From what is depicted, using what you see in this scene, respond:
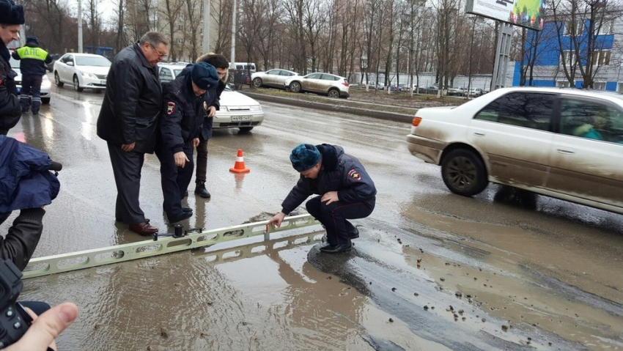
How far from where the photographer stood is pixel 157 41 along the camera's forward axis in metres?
4.23

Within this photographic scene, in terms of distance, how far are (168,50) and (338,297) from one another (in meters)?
2.86

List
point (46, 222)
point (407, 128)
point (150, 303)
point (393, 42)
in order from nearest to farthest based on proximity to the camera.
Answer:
point (150, 303)
point (46, 222)
point (407, 128)
point (393, 42)

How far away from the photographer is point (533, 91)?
6.06 m

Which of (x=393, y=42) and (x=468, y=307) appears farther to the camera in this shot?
(x=393, y=42)

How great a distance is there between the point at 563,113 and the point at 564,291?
2.73 meters

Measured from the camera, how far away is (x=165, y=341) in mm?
2883

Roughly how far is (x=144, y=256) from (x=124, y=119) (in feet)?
4.17

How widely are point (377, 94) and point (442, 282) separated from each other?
32.6 metres

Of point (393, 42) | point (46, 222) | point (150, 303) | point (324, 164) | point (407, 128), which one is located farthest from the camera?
point (393, 42)

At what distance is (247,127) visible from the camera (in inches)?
465

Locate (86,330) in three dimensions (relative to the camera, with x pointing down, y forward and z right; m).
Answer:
(1.02, 2.97, -1.48)

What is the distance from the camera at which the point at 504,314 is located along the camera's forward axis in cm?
341

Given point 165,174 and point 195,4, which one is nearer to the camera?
point 165,174

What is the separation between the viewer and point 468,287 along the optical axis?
3.82 metres

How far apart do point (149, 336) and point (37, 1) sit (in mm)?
65025

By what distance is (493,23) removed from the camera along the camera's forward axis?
37312mm

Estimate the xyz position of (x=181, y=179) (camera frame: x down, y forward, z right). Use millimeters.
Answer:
(51, 5199, -1501)

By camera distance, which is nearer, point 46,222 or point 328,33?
point 46,222

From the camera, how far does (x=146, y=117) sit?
439 centimetres

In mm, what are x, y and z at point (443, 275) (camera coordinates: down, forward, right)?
(896, 4023, 1174)

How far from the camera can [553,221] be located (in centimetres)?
567

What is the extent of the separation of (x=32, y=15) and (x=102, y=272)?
67557 millimetres
